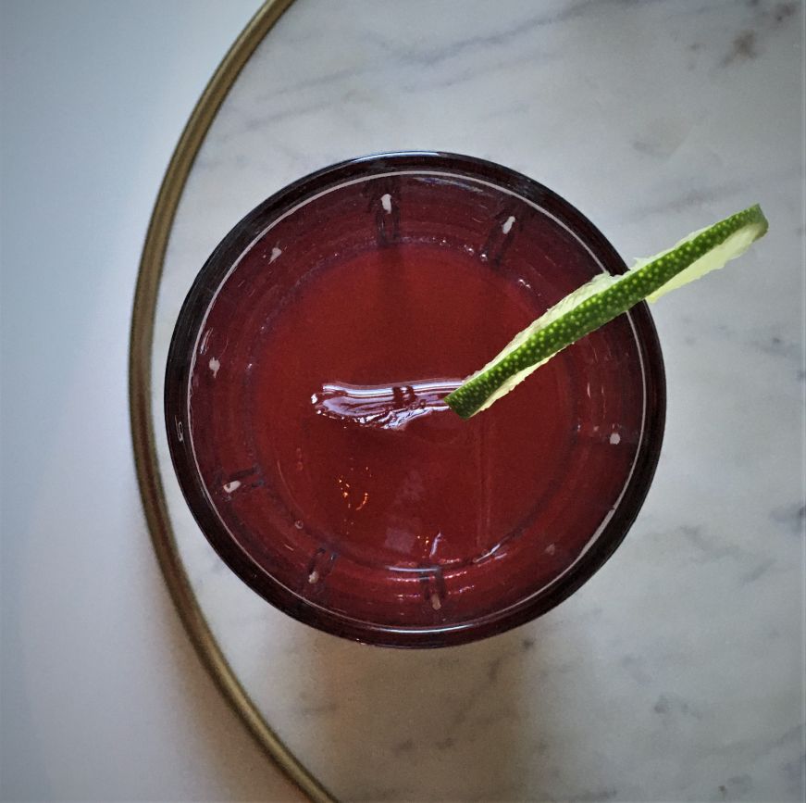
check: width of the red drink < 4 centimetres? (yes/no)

No

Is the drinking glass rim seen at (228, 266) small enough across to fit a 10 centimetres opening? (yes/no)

Yes

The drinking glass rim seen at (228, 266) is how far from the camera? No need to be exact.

Its depth is about 23 centimetres.

